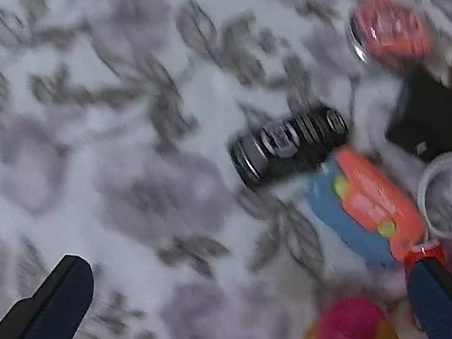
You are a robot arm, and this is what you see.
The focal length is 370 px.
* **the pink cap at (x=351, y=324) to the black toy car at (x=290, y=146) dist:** 87 mm
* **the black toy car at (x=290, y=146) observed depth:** 175 mm
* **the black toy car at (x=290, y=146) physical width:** 28 mm
